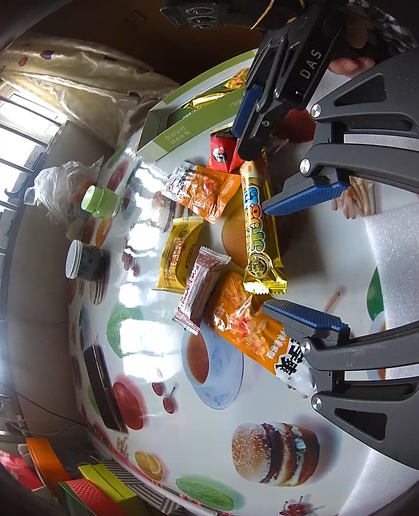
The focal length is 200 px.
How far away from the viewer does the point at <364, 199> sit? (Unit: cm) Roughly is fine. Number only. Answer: 12
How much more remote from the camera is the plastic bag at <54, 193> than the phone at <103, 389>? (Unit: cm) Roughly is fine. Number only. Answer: 12
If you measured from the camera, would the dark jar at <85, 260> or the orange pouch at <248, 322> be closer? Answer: orange pouch
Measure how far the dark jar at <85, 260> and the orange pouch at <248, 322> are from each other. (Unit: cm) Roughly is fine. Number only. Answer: 29
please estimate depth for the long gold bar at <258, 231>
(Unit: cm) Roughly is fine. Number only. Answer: 14
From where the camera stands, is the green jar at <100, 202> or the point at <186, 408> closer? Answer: point at <186, 408>
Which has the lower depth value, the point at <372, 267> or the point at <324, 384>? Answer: point at <324, 384>
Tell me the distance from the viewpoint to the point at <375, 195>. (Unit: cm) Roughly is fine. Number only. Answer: 11
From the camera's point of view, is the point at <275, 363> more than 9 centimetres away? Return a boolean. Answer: True
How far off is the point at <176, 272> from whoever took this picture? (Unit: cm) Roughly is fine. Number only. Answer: 18
